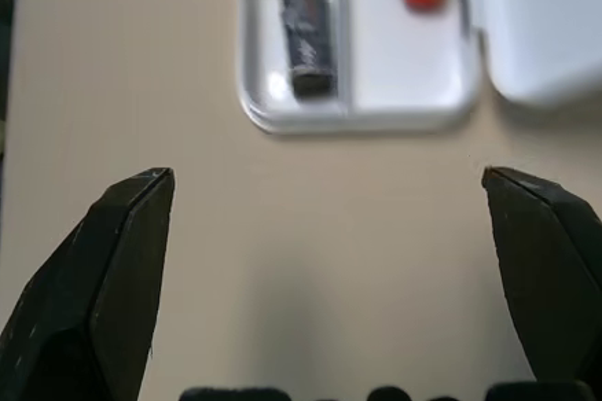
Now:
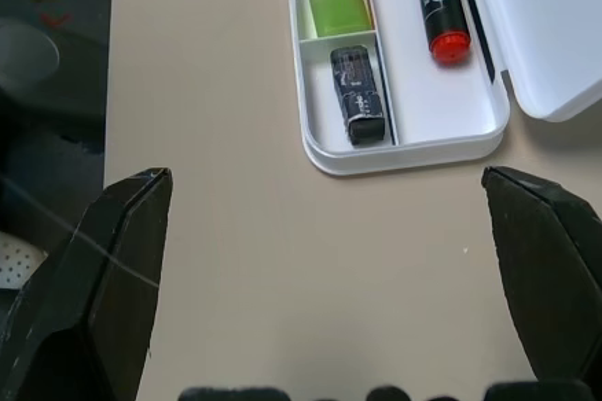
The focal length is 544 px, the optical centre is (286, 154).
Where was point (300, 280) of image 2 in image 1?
[218, 254]
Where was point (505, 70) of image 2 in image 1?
[483, 30]
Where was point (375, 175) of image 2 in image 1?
[316, 138]
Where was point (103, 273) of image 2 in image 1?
on the gripper
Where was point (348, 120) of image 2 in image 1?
[292, 70]
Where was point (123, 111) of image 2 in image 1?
[30, 31]
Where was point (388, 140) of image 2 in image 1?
[336, 99]
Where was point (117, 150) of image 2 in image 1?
[22, 79]
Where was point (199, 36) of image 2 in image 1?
out of view
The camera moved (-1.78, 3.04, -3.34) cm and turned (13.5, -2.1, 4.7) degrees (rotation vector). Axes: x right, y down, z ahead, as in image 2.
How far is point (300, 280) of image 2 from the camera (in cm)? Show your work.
Same point in image 1: (218, 254)
Lens distortion: small
Without the rotation = (218, 254) rotated by (-13.5, 2.1, -4.7) degrees = (248, 399)
Shift in y = 399 − 280 = 119 px
Pixels from centre = 399 − 154 = 245 px
Depth = (focal length × move down − pixels from centre × move ahead) / shift = (544 × 3.04 − 245 × (-3.34)) / 119 = (1653.76 − (-818.3)) / 119 = 2472.06 / 119 = 20.8 cm
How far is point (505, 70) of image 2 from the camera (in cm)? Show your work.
Same point in image 1: (483, 30)
Lens distortion: small
Without the rotation = (483, 30) rotated by (-13.5, 2.1, -4.7) degrees = (494, 143)
Shift in y = 143 − 70 = 73 px
Pixels from centre = 143 − 154 = -11 px
Depth = (focal length × move down − pixels from centre × move ahead) / shift = (544 × 3.04 − (-11) × (-3.34)) / 73 = (1653.76 − 36.74) / 73 = 1617.02 / 73 = 22.2 cm
